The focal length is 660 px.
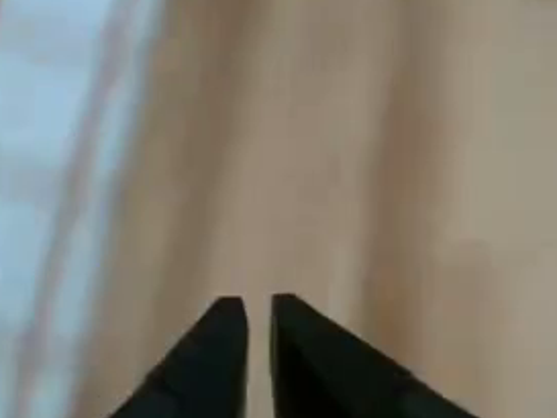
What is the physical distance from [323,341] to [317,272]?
0.687 ft

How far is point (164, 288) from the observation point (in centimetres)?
27.7

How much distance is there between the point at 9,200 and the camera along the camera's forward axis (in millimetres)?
271

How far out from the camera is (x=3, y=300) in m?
0.26

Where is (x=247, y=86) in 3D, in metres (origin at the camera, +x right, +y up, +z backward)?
(-0.015, 0.057, -0.312)

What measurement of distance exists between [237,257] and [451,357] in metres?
0.11

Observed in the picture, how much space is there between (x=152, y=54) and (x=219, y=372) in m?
0.25

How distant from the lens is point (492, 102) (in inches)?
13.50

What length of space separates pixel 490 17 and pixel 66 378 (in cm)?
27.5

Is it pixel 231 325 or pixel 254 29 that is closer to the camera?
pixel 231 325

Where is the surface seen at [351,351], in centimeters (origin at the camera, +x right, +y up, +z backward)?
(0.9, -1.8, -8.5)

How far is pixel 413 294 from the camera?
30.6 cm

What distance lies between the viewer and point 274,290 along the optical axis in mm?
289

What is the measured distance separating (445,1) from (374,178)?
108 mm

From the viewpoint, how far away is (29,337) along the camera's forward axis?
25.8 cm

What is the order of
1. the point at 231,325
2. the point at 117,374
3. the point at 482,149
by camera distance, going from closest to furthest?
the point at 231,325
the point at 117,374
the point at 482,149

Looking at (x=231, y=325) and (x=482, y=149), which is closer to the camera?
(x=231, y=325)

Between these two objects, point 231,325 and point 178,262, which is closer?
point 231,325

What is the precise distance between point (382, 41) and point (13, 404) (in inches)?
9.42

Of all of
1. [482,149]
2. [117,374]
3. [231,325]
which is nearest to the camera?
[231,325]

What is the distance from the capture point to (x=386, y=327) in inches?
11.76

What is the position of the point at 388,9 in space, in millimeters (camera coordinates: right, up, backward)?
(54, 101, -342)

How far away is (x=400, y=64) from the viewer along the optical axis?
0.34m
